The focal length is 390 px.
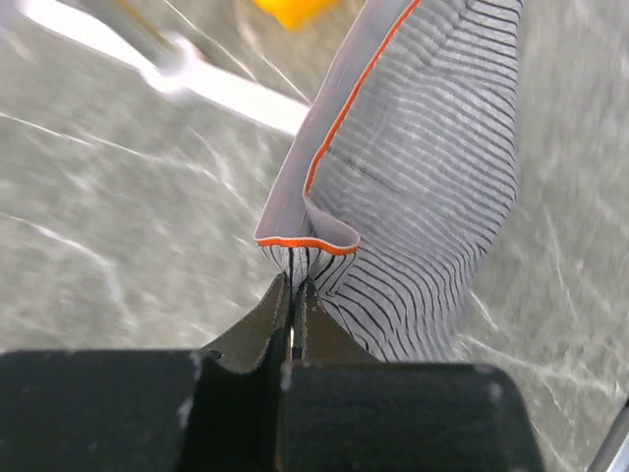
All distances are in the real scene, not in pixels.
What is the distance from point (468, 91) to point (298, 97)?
14.9 centimetres

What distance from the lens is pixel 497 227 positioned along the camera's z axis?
12.50 inches

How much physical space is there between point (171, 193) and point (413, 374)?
37.2 centimetres

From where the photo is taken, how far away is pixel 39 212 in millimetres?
392

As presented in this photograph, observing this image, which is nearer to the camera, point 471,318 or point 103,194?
point 471,318

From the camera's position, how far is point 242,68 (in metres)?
0.372

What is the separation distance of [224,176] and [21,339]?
263 millimetres

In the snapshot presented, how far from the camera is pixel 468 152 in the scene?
0.310m

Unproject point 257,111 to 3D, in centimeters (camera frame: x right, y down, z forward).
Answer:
(-4.9, -11.3, 34.3)

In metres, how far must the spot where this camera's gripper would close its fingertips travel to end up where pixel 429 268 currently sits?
0.180

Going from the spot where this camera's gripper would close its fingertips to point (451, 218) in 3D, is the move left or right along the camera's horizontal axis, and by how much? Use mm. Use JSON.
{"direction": "right", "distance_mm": 117}

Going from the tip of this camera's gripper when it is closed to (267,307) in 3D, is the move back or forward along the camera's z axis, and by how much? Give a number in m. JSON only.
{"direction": "back", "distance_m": 0.042}

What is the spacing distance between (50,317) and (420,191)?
1.217 ft

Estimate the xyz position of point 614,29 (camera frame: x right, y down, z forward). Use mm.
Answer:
(253, -176, 320)

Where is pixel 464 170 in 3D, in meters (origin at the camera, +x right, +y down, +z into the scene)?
(0.122, -0.055, 0.310)

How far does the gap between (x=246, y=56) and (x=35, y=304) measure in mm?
324

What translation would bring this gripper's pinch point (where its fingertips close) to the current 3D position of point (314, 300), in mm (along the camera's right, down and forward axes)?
(6, 1, -35)

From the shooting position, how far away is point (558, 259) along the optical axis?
12.16 inches

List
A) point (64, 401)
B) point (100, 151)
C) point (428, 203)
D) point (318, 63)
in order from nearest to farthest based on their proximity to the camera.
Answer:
point (64, 401) → point (428, 203) → point (318, 63) → point (100, 151)

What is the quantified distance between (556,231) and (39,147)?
503 mm

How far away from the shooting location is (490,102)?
12.40 inches

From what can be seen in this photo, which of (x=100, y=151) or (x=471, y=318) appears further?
(x=100, y=151)

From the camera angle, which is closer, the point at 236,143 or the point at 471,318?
the point at 471,318

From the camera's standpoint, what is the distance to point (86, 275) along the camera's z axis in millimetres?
376

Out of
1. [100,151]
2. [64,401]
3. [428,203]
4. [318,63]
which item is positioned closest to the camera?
[64,401]

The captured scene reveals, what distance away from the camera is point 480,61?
31.5 centimetres

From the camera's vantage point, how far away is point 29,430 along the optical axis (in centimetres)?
3.0
